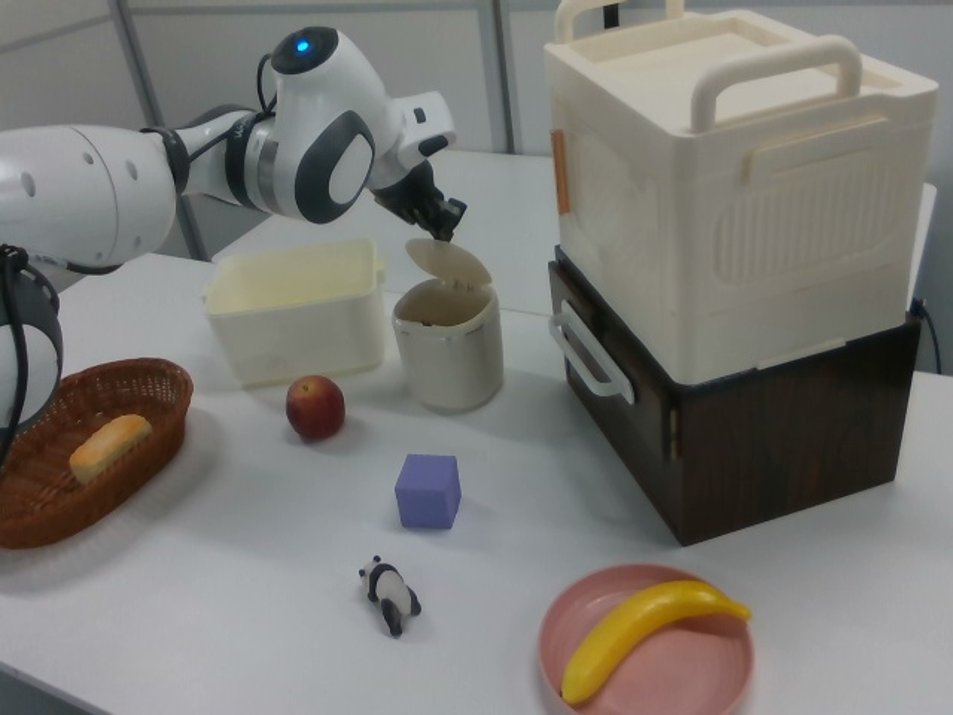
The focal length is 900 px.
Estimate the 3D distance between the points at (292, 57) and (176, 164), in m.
0.148
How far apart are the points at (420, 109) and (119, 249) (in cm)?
40.3
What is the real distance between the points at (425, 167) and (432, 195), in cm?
3.8
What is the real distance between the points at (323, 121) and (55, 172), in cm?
28.8
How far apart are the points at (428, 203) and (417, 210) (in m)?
0.020
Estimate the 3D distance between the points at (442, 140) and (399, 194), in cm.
8.4
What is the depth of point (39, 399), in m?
0.583
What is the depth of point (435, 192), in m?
1.043
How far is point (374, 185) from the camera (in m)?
0.982
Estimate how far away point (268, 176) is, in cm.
86.0
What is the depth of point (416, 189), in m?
1.015
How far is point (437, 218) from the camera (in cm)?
110.0
